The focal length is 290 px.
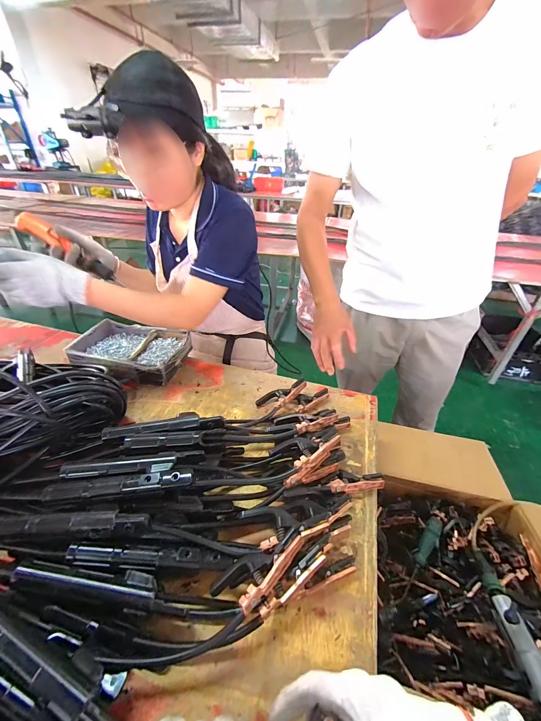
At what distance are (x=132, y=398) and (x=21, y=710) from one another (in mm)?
471

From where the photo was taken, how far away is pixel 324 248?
0.746 meters

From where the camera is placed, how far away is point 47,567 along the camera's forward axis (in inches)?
12.96

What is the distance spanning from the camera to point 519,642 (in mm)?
441

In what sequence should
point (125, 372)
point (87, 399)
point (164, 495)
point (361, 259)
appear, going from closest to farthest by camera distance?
point (164, 495), point (87, 399), point (125, 372), point (361, 259)

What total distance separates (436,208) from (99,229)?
6.766 ft

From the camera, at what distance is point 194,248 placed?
2.282 feet

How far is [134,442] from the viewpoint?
1.506 feet

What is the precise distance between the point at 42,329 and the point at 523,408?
7.881 feet

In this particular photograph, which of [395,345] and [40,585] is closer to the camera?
[40,585]

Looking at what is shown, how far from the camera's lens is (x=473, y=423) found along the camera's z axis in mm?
1670

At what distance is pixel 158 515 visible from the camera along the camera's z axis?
39.7cm

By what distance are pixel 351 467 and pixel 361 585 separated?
0.176 m

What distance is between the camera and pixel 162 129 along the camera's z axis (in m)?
0.524

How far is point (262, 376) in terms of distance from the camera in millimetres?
718

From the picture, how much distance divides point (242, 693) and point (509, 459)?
1.742m

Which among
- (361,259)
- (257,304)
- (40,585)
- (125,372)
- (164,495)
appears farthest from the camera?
(257,304)

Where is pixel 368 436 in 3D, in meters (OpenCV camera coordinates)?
(0.195, 0.152, 0.582)

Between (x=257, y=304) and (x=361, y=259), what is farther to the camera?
(x=257, y=304)

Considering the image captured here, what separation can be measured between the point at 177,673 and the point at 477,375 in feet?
7.354

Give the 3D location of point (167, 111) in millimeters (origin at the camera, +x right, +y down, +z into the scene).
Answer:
(-183, -445, 521)

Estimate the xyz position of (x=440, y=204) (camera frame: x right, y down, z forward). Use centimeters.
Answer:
(40.7, -37.4, 69.9)

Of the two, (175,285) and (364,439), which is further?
(175,285)
